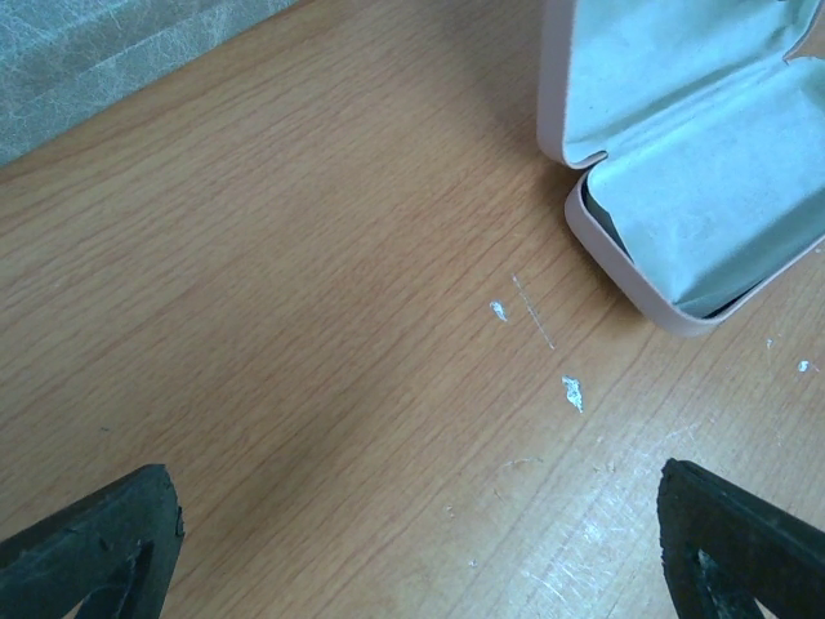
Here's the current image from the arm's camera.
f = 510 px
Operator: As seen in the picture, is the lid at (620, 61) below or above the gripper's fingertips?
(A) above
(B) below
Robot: A
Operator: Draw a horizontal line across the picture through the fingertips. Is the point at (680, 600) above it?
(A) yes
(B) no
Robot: B
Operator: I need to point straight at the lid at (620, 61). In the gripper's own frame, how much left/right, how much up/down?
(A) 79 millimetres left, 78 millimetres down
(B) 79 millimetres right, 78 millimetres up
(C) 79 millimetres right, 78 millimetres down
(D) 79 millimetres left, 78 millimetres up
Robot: B
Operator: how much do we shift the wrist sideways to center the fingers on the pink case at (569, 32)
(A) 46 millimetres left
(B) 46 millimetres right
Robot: B
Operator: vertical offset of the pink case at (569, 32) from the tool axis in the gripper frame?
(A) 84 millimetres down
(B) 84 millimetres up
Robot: B
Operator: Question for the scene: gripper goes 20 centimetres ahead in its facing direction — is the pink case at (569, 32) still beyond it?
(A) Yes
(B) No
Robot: B
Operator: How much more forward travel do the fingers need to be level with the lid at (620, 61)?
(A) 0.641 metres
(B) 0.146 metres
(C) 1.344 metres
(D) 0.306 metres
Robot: B
